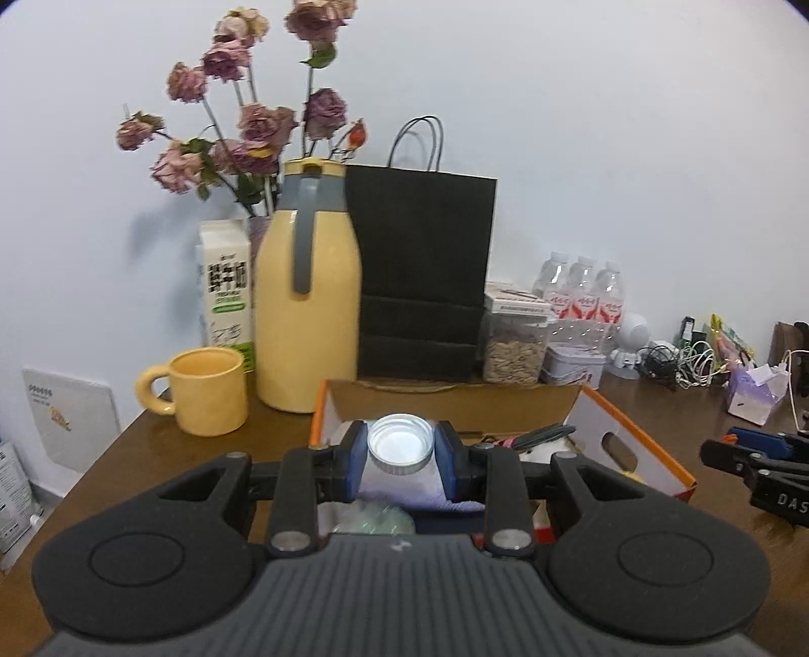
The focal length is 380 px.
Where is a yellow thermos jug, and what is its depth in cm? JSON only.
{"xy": [306, 309], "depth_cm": 42.2}
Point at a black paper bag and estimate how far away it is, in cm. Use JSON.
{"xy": [422, 273], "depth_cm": 56.7}
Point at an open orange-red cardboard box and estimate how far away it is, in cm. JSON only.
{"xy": [634, 432], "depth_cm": 33.9}
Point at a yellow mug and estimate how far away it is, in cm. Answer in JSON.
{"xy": [205, 392], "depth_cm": 36.8}
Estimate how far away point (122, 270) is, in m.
0.641
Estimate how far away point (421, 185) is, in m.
0.532
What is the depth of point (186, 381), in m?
0.360
